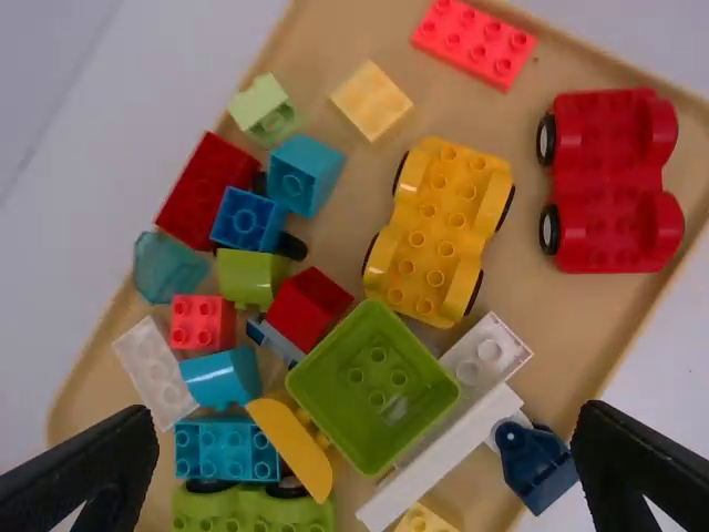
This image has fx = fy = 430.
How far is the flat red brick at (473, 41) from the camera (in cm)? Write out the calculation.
Real span ≈ 6.3 cm
Endpoints: (425, 18), (523, 66)
Apparent span = √((523 - 425)² + (66 - 18)²) = 109 px
Depth = focal length · real span / apparent span = 430 · 6.3 / 109 = 24.9 cm
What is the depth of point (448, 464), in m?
0.202
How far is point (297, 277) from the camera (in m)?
0.240
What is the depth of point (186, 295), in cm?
25.4
